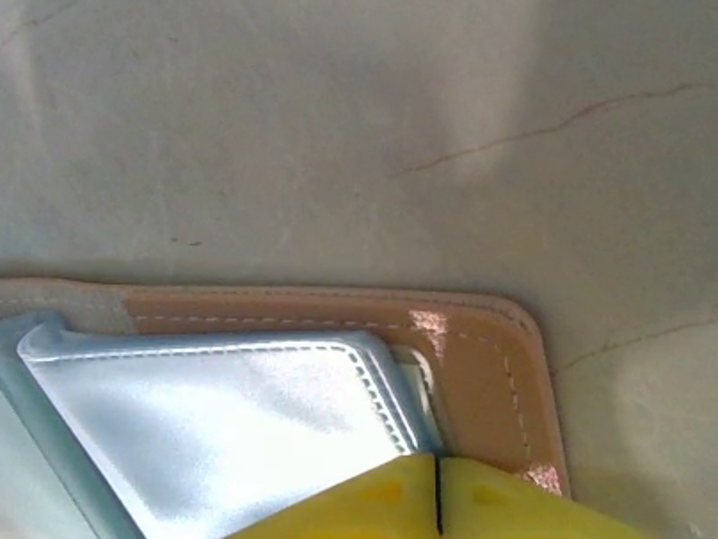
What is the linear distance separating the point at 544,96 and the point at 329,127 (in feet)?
0.077

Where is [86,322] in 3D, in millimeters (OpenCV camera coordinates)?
(-41, 8, 111)

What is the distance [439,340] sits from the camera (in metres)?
0.080

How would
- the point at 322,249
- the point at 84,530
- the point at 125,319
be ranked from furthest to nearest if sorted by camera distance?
1. the point at 84,530
2. the point at 125,319
3. the point at 322,249

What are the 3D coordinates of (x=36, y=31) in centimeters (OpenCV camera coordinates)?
(-3.8, -2.8, 8.5)

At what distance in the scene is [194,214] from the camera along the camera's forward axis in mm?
91

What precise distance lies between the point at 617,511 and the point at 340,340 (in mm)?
42

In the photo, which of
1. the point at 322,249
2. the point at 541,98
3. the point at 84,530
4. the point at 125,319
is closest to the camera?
the point at 541,98

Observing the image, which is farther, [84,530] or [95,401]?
[84,530]

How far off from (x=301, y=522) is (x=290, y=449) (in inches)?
0.86

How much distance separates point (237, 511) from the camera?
0.111 metres

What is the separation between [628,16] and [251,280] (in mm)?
57

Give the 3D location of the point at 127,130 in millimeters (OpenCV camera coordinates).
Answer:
(-28, -17, 88)

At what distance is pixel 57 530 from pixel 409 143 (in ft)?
0.379

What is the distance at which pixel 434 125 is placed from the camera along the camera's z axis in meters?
0.068

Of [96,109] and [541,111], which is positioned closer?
[541,111]

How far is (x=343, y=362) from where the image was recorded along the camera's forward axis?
8.3 cm

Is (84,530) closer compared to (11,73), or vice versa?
(11,73)

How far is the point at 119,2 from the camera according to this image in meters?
0.077

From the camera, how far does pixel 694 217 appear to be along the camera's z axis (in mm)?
61

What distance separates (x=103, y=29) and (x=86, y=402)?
5.6 centimetres

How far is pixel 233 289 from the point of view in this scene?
0.309 ft

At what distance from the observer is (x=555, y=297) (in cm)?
7.3
